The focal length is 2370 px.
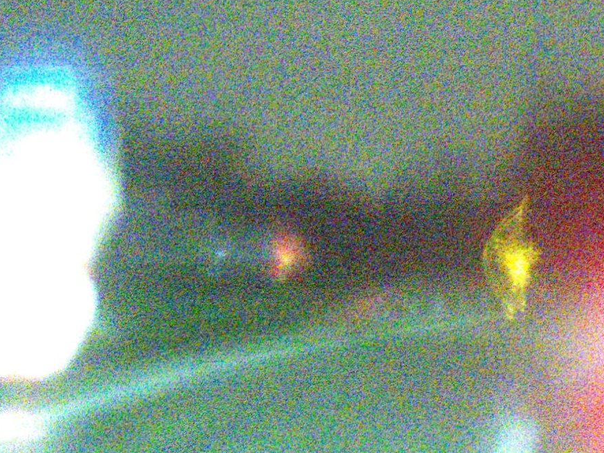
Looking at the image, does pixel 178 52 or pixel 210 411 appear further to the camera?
pixel 178 52

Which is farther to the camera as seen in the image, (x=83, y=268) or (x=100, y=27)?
(x=100, y=27)

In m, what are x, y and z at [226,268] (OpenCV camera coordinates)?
(-0.81, 0.46, 25.62)

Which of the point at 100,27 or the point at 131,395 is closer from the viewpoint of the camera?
the point at 131,395

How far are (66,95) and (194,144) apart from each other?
1.65 meters

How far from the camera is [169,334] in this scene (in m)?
25.4

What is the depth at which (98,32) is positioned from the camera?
2831 cm

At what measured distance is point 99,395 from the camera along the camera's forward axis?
25420 millimetres

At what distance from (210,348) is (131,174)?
11.5ft

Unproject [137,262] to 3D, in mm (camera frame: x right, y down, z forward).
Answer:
(-1765, 386, 25531)

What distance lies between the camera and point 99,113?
2834 cm

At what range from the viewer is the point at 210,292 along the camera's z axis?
2562 centimetres

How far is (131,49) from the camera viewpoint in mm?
28508

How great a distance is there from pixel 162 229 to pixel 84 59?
2213 mm

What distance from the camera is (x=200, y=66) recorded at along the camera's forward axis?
25.6 metres

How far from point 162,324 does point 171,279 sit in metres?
0.49

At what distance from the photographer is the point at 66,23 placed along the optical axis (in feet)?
92.9

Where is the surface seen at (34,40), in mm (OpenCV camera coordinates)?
(-3162, -2194, 28299)

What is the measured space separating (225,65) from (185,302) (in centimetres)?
397

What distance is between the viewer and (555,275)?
53.6 metres

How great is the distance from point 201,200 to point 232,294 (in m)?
1.09
